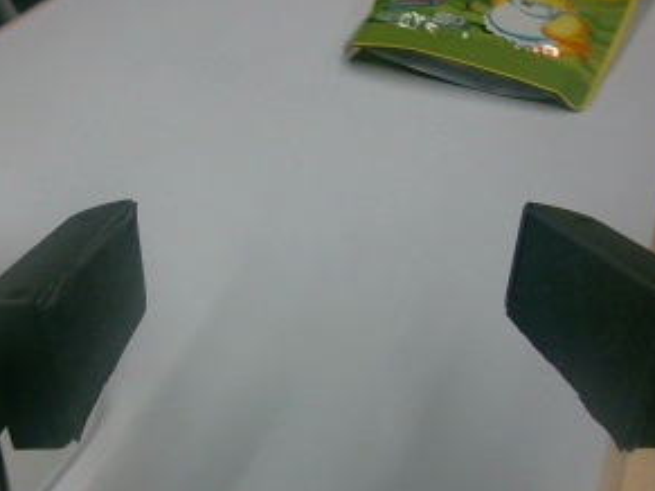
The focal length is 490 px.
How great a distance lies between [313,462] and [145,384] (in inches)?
2.94

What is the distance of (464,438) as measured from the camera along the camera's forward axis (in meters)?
0.166

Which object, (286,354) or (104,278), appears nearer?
(104,278)

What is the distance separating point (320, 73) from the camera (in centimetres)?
32.9

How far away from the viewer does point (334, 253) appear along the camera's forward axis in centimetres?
22.4

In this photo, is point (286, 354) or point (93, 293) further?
point (286, 354)

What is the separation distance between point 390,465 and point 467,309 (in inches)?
2.70

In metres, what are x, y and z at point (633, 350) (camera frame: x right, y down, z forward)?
(0.047, 0.016, 0.078)

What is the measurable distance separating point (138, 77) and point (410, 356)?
0.293 m

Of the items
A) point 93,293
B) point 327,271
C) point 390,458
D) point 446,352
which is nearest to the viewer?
point 93,293

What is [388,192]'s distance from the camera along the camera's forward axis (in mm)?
247

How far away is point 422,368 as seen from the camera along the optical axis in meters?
0.184

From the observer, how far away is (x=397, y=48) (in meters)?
0.316

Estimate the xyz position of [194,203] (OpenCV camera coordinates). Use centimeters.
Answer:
(-7.1, -2.2, 25.6)

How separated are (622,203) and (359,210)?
11.7cm

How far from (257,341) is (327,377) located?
3.3 centimetres

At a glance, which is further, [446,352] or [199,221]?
[199,221]

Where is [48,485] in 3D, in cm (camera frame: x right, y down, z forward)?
(-9.8, 8.4, 16.4)

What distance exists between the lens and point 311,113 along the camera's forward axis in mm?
299

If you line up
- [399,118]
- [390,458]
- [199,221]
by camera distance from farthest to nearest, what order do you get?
[399,118] → [199,221] → [390,458]

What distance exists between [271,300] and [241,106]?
15.6cm

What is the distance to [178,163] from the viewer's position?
0.921 ft

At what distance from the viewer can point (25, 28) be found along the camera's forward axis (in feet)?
1.499
